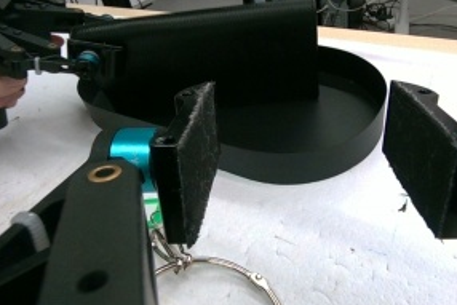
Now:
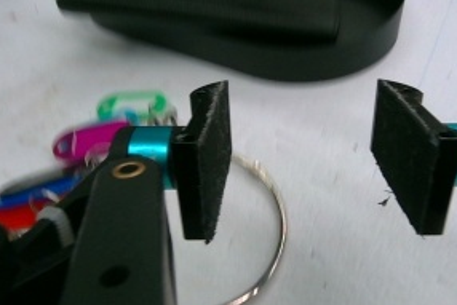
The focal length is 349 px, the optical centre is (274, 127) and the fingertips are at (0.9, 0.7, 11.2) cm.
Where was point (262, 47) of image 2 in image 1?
[254, 153]
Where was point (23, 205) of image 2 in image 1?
out of view
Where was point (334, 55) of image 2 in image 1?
[321, 156]
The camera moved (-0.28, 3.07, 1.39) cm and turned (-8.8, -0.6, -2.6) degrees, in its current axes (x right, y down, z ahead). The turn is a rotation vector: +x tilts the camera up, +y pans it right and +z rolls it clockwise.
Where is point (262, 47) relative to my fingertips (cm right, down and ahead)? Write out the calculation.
Match in image 1: (254, 153)
Lens distortion: small
Corrected for the turn = (254, 153) rotated by (8.8, 0.6, 2.6) degrees = (258, 98)
Disparity in y = 98 − 47 = 51 px
Pixels from centre = 98 − 127 = -29 px
Depth = (focal length × move down − pixels from centre × move ahead) ÷ disparity = (349 × 3.07 − (-29) × 1.39) ÷ 51 = (1071.43 − (-40.31)) ÷ 51 = 1111.74 ÷ 51 = 21.8 cm
Right of the camera = (x − centre x) × depth ÷ focal length = (262 − 274) × 21.8 ÷ 349 = -0.7 cm
Down from the camera = (y − centre y) × depth ÷ focal length = (47 − 127) × 21.8 ÷ 349 = -5.0 cm
From the fingertips = (right, down, depth) − fingertips = (-0.7, -5.0, 21.8) − (0.9, 0.7, 11.2) = (-1.6, -5.7, 10.6) cm
Would closing now pinch that exact spot? no
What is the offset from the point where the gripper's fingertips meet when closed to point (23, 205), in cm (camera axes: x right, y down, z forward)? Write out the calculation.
Match in image 1: out of view, so can't triangulate
Depth ≈ 16.9 cm
Right of the camera = (x − centre x) × depth ÷ focal length = (23 − 274) × 16.9 ÷ 349 = -12.2 cm
Down from the camera = (y − centre y) × depth ÷ focal length = (205 − 127) × 16.9 ÷ 349 = 3.8 cm
From the fingertips = (right, down, depth) − fingertips = (-12.2, 3.8, 16.9) − (0.9, 0.7, 11.2) = (-13.1, 3.1, 5.7) cm
Would closing now pinch that exact spot? no
